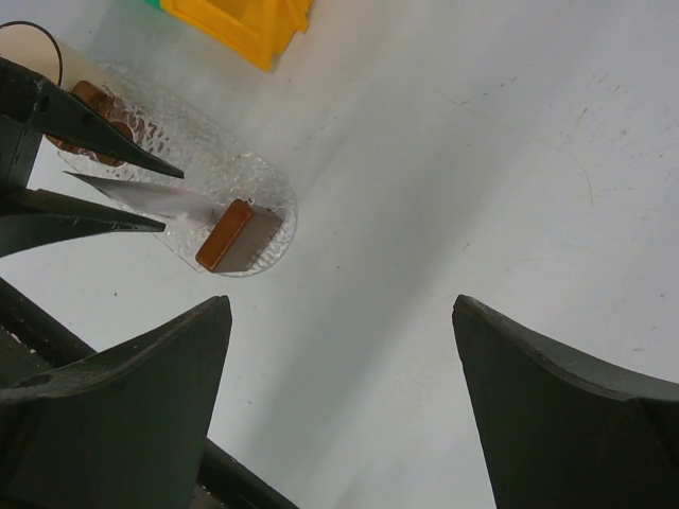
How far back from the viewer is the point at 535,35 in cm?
35.5

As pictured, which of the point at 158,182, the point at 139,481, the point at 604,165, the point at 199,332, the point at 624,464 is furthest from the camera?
the point at 158,182

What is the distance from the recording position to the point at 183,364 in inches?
4.14

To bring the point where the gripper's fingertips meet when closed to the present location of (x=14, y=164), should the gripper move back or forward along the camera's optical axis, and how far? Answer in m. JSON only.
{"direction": "forward", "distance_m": 0.062}

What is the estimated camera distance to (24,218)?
0.19m

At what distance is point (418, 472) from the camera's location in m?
0.37

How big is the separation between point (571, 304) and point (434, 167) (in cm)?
16.6

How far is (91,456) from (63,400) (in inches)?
0.52

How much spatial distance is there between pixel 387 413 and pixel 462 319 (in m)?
0.26

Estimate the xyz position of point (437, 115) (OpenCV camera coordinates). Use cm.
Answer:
(8.3, -12.7, 36.9)

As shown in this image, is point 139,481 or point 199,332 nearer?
point 139,481

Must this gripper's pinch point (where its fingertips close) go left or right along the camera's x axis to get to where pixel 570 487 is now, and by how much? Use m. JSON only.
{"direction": "right", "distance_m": 0.043}

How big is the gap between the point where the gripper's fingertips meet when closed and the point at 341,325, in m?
0.24

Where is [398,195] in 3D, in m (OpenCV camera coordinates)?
(0.049, -0.055, 0.374)

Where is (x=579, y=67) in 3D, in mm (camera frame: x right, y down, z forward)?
(200, -162, 349)

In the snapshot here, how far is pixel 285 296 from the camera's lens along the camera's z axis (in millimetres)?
390

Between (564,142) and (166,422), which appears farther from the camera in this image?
(564,142)

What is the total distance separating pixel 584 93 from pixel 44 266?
1.803 ft

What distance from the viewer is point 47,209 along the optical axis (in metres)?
0.20

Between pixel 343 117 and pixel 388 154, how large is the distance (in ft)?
0.18

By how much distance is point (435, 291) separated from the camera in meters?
0.37

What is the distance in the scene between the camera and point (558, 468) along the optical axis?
0.255ft

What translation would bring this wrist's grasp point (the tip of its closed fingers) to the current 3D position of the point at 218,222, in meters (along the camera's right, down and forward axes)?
(-0.097, -0.044, 0.172)

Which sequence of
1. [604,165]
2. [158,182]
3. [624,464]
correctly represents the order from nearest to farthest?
1. [624,464]
2. [604,165]
3. [158,182]

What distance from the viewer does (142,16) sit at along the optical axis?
16.47 inches

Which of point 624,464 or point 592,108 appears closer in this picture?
point 624,464

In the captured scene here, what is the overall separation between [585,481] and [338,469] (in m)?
0.35
